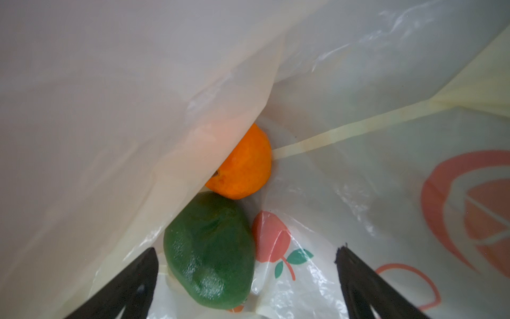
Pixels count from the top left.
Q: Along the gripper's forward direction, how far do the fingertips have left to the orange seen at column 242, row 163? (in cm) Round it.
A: 5 centimetres.
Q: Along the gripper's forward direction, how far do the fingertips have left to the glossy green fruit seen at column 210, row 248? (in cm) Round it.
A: 3 centimetres.
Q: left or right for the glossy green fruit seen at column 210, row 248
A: Left.
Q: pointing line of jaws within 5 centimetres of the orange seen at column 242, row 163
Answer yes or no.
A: Yes.
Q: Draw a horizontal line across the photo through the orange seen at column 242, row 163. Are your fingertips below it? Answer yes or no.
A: Yes.
